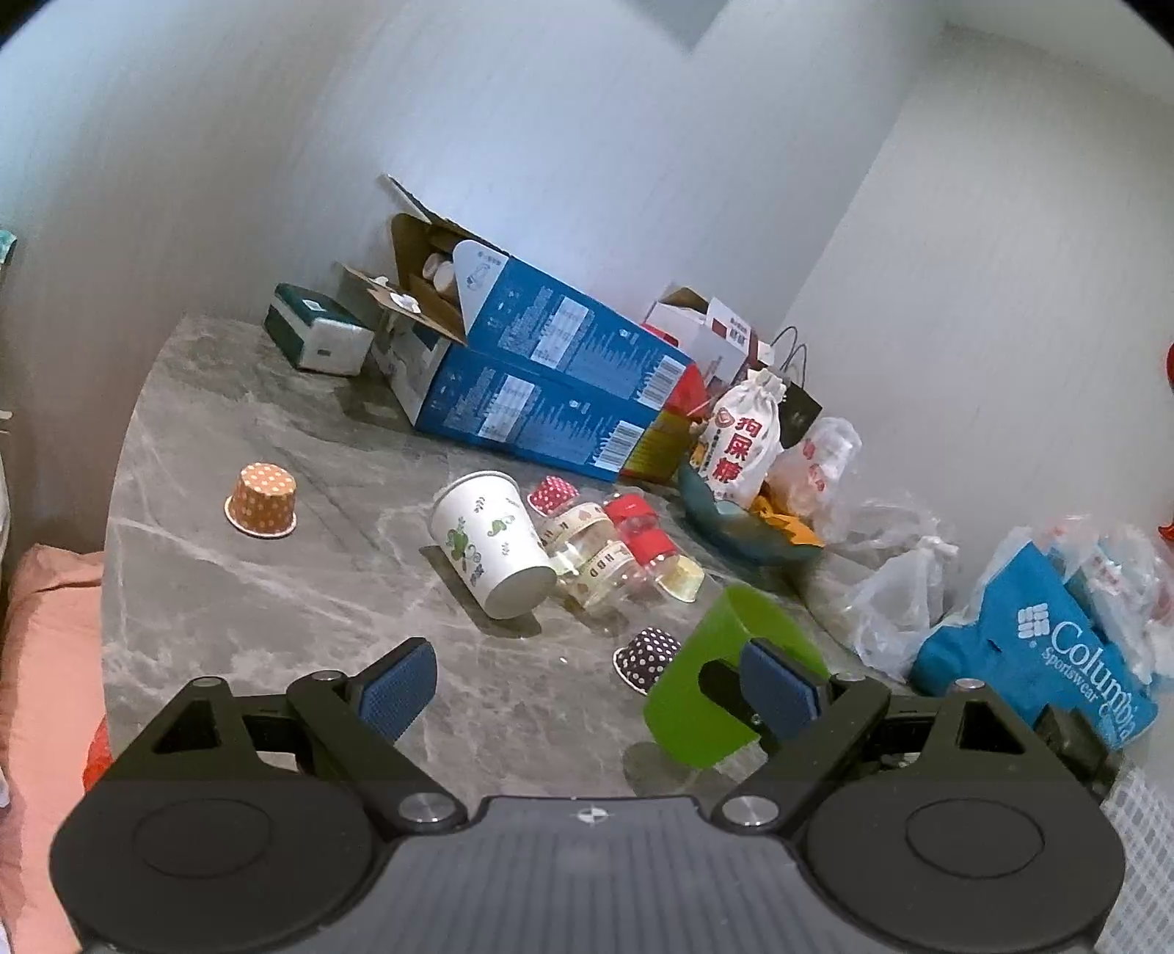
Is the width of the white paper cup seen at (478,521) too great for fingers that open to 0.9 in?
Yes
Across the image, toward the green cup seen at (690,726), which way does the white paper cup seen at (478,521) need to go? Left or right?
Right
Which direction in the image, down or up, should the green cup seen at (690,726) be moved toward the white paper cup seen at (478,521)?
Up
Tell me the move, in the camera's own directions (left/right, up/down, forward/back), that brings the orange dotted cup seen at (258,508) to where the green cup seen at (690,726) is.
Right: 9.5 in, down: 4.3 in and back: 0.7 in
